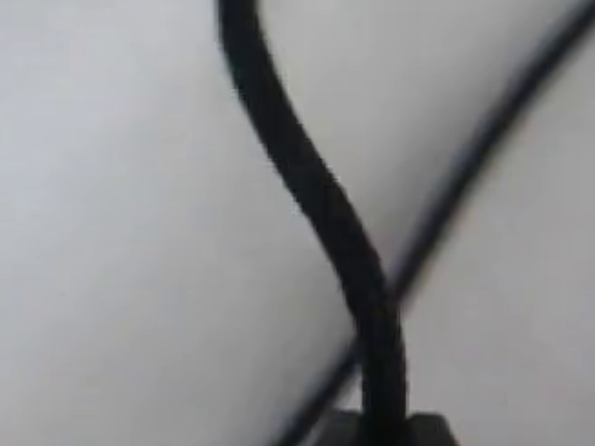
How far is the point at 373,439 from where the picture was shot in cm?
10.7

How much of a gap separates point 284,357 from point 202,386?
2.1 centimetres

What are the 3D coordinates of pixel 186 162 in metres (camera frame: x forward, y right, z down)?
(0.208, -0.025, -0.014)

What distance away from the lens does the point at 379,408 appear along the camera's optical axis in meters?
0.11

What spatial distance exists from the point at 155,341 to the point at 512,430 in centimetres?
9.3

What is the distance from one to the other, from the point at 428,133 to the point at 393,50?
2.1cm

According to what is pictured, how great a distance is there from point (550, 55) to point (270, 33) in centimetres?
6.6

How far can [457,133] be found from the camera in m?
0.21

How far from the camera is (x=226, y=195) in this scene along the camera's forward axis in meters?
0.21

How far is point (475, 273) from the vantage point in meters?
0.22

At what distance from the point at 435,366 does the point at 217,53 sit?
0.09m

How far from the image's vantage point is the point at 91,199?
0.681 ft

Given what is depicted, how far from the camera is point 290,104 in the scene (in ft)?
0.66

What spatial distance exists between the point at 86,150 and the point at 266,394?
0.07 meters

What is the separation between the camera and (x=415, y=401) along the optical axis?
0.727 ft

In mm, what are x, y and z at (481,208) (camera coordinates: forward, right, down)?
(216, 45, -4)

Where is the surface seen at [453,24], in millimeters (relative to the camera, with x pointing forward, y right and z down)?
(209, 36, -46)

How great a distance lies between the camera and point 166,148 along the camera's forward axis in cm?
20.7
